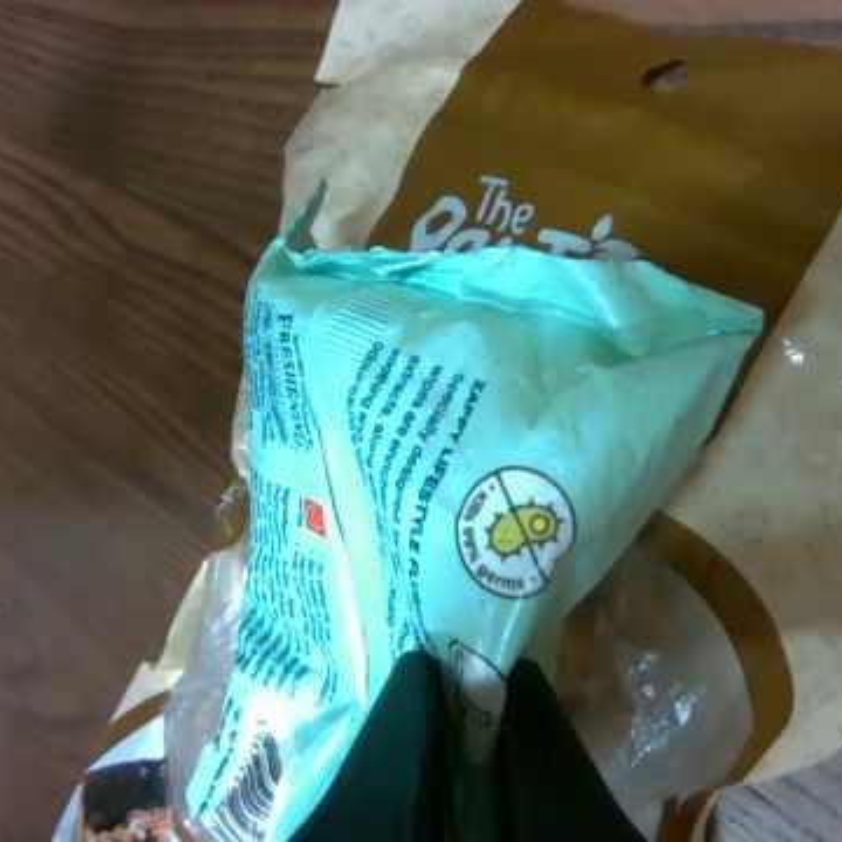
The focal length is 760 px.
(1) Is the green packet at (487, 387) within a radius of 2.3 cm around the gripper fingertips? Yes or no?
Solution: No.
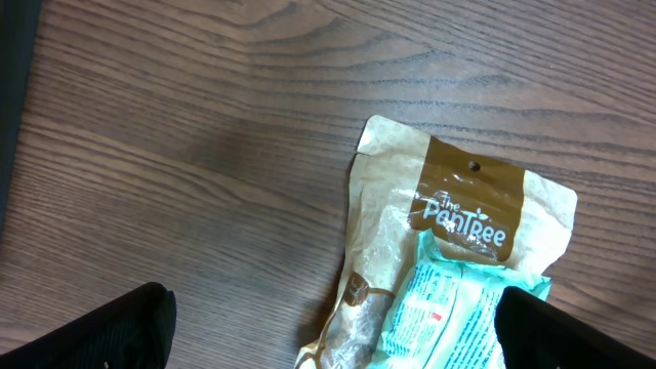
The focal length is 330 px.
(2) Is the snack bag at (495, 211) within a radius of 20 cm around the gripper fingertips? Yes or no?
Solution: Yes.
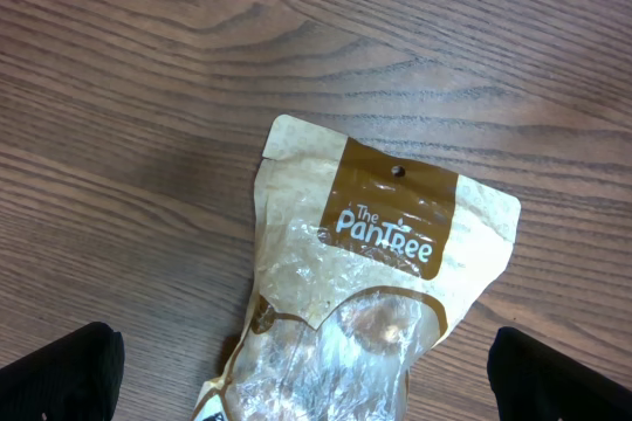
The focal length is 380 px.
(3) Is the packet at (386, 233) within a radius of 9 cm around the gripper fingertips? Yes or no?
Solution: No.
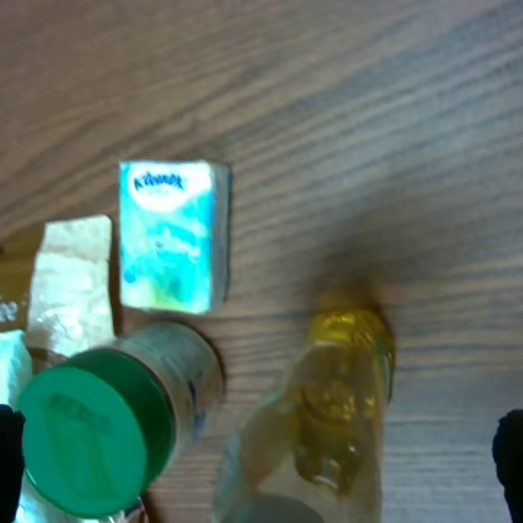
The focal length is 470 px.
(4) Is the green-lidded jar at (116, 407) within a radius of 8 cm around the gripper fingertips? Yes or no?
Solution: No.
